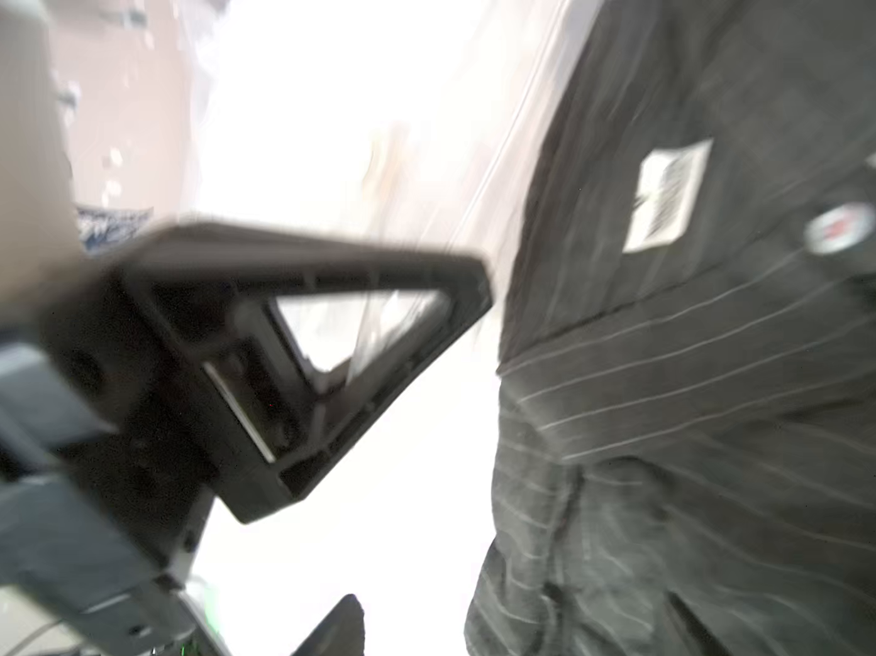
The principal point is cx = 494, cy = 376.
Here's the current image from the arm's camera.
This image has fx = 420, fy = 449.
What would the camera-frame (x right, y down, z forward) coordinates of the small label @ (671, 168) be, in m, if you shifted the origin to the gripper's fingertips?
(0.057, -0.115, 0.047)
